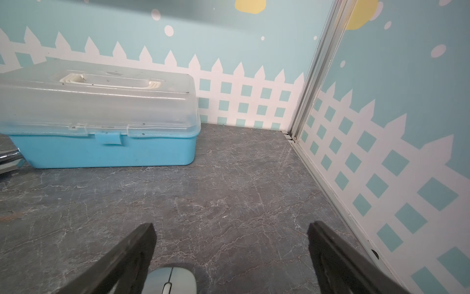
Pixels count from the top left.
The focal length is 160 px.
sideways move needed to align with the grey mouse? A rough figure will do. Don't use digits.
left: six centimetres

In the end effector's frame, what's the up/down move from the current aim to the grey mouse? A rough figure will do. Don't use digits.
down: ten centimetres

